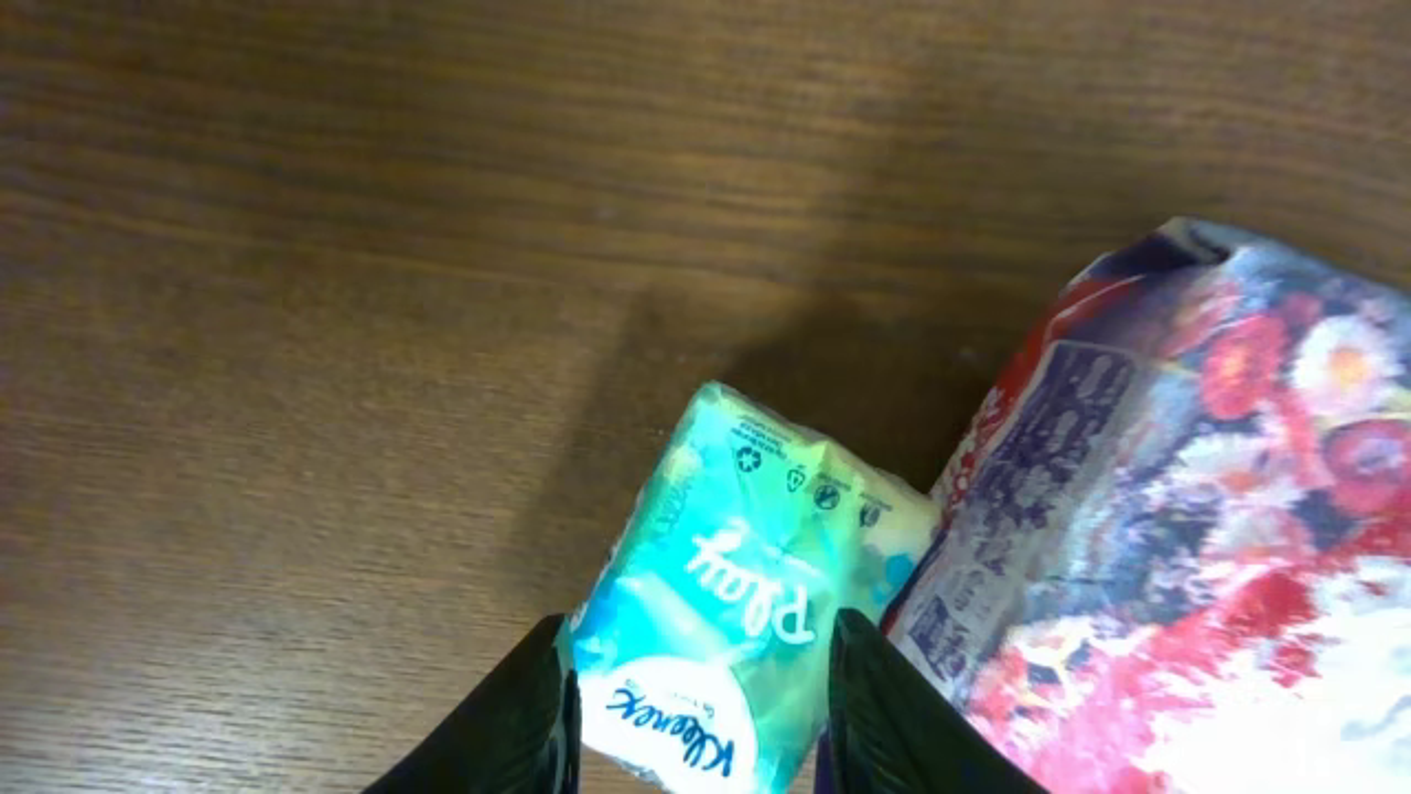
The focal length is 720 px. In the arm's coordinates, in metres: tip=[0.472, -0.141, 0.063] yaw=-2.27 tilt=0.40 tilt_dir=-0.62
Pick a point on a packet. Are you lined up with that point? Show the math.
Packet: pixel (777, 537)
Where the gripper would land: (708, 576)
Error right in the picture ≈ 0.012 m
Error up in the picture ≈ 0.007 m
Picture right, in the arm's axes = (cos(yaw), sin(yaw)) = (cos(-2.27), sin(-2.27)) = (-0.644, -0.765)
Picture up, in the arm's axes = (-sin(yaw), cos(yaw)) = (0.765, -0.644)
Move = error right × picture right + error up × picture up = 0.012 × (-0.644, -0.765) + 0.007 × (0.765, -0.644) = (-0.002, -0.014) m
Target = tip + move = (0.472, -0.141) + (-0.002, -0.014) = (0.470, -0.155) m
Distance to move = √((-0.002)² + (-0.014)²) = 0.014 m
Lined up (within 0.02 m)? 0.014 < 0.02, so yes
